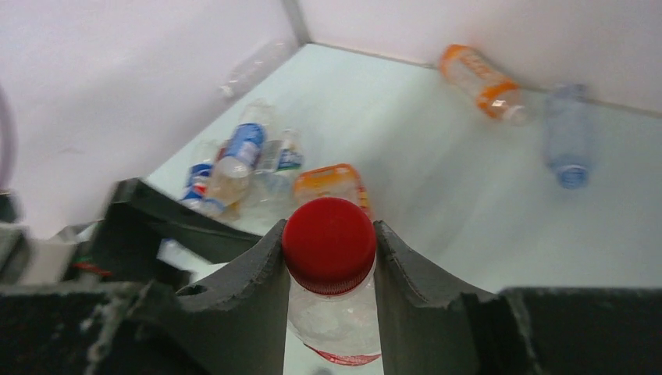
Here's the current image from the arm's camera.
Question: What are the camera-frame x, y, z coordinates of the blue label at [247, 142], in cm? The axes are x right, y up, z forward.
Answer: (-13.6, 7.1, 52.8)

Question: What is the position of the bottle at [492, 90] expressed in the camera frame? Axes: x right, y up, z forward. Answer in cm.
Answer: (24.8, 15.2, 52.0)

